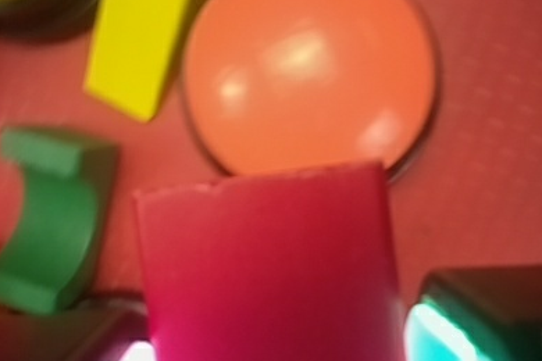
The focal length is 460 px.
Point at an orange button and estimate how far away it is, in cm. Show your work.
Location: (311, 65)
Edges: (184, 64), (434, 56)
Apparent size = √((434 - 184)² + (64 - 56)²) = 250 px
True size ≈ 7.3 cm
Depth = focal length × true size / apparent size = 460 × 7.3 / 250 = 13.4 cm
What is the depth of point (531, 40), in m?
0.16
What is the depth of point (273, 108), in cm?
13.5
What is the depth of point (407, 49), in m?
0.13
